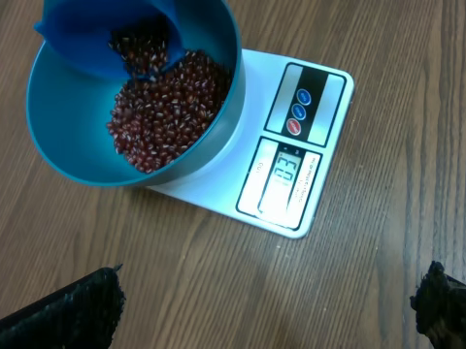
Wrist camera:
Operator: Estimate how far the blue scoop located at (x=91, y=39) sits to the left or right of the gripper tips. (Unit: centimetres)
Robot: 15 centimetres left
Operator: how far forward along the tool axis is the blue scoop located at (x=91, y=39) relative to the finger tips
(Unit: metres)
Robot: About 0.20 metres
